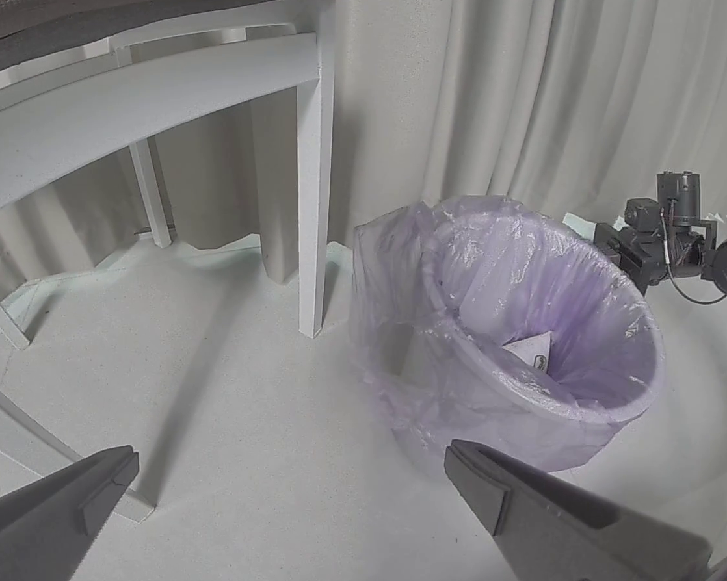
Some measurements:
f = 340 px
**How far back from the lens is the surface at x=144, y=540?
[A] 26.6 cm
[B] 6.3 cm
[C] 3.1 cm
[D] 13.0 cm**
A

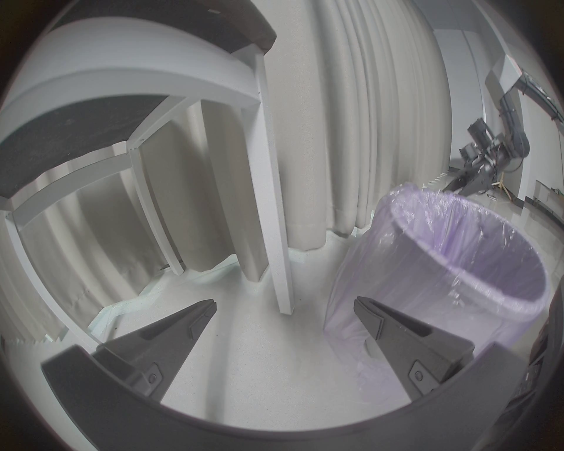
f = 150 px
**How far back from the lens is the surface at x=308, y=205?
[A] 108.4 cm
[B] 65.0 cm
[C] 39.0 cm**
C

